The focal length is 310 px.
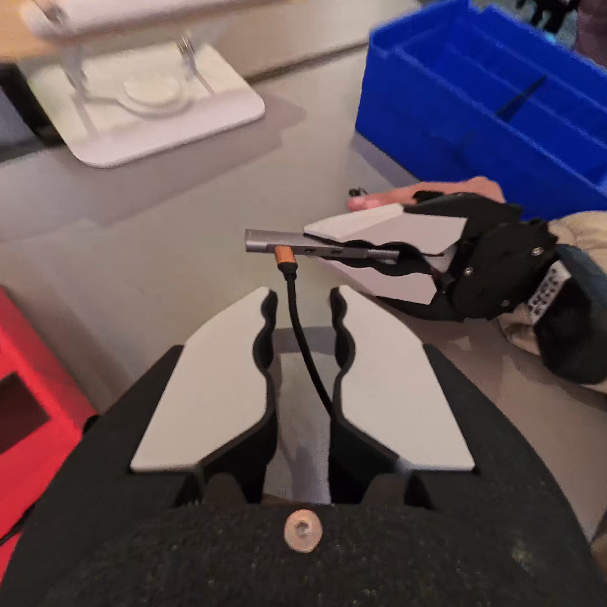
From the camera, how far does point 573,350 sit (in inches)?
5.81

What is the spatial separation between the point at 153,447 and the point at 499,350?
1.059ft

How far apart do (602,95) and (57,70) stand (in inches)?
25.14

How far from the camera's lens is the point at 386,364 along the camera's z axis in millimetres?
86

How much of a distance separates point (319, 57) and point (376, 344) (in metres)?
0.540

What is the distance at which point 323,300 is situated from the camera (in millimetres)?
296

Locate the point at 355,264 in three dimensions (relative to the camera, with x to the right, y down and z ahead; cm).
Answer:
(3.6, -2.7, 21.7)

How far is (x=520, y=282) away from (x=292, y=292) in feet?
0.526

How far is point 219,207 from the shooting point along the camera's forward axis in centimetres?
32.7

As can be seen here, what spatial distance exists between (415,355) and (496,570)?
52mm

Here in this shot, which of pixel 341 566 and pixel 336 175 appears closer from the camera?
pixel 341 566

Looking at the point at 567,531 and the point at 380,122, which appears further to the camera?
the point at 380,122

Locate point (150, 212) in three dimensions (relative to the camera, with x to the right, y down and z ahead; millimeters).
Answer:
(-150, -89, 312)

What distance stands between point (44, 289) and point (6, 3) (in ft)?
0.615

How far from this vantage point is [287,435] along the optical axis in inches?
9.37

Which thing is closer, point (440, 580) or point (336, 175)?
point (440, 580)

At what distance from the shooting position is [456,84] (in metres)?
0.465

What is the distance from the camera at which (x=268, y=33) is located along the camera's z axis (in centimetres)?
48.7

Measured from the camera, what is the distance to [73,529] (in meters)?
0.052

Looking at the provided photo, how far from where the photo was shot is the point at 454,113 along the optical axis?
310 mm

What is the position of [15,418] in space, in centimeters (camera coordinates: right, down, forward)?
(-17.3, 6.9, 18.8)
